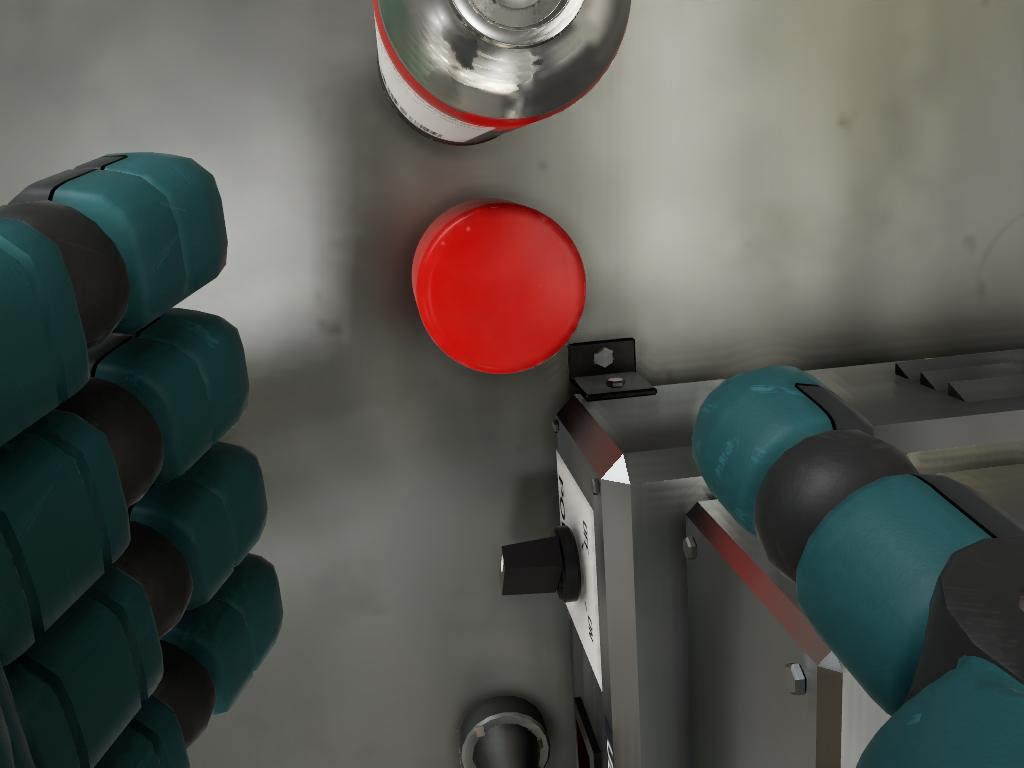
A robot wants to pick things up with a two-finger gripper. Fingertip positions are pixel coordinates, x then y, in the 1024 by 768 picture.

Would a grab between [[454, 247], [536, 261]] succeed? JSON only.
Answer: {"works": false, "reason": "too_narrow"}

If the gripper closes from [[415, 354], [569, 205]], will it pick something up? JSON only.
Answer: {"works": true}

